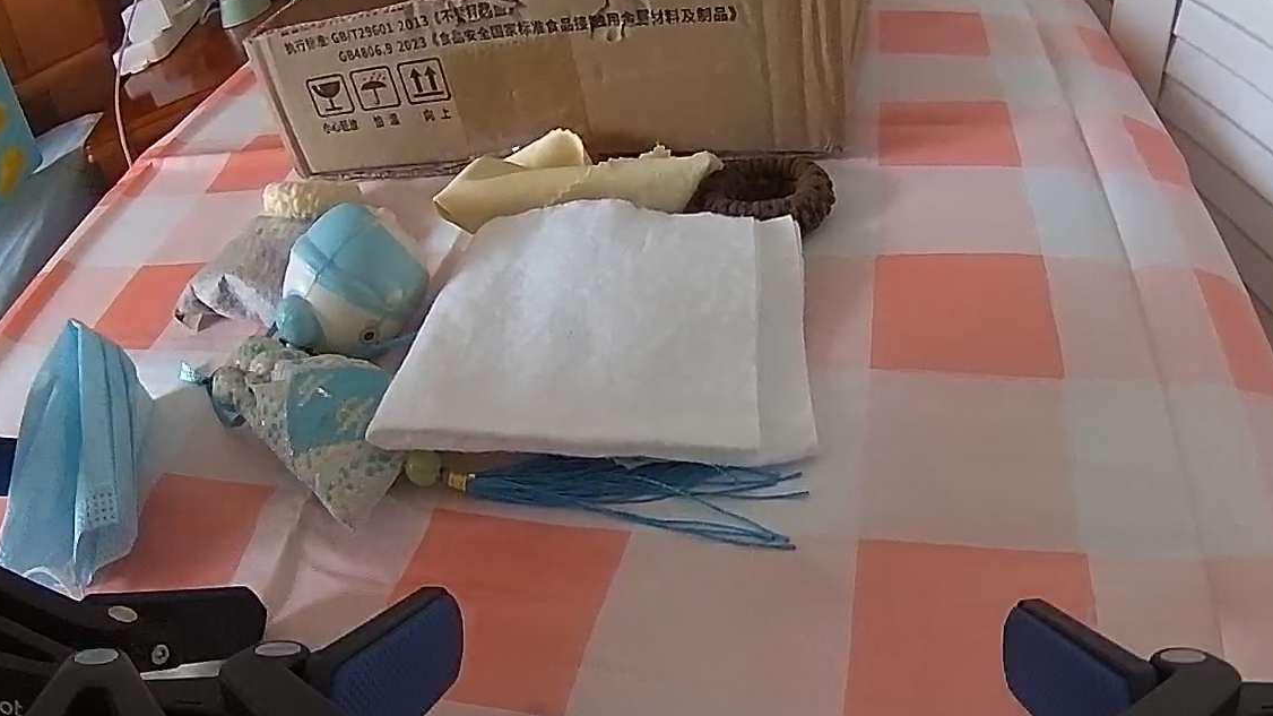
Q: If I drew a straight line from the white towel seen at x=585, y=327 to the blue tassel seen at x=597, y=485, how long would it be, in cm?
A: 4.5 centimetres
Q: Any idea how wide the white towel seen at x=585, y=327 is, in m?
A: 0.108 metres
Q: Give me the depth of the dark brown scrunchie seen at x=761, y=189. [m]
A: 0.294 metres
